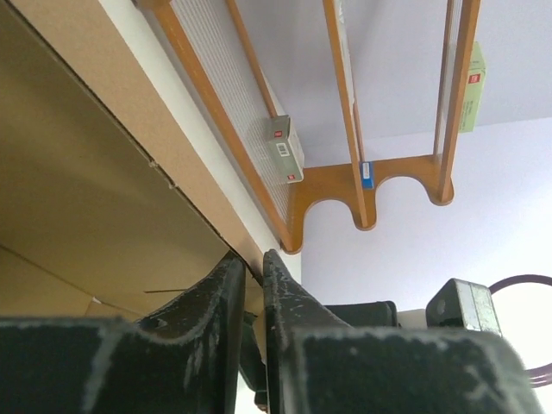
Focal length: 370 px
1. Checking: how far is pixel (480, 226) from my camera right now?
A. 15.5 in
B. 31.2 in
B
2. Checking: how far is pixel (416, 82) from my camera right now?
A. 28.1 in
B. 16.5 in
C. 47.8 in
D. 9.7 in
A
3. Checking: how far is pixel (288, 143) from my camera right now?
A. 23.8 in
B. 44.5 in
A
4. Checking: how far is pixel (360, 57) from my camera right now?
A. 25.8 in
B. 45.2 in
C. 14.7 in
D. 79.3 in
A
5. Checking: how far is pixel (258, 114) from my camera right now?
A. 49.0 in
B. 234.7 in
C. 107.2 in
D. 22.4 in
D
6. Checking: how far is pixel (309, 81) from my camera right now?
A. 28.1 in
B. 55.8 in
A
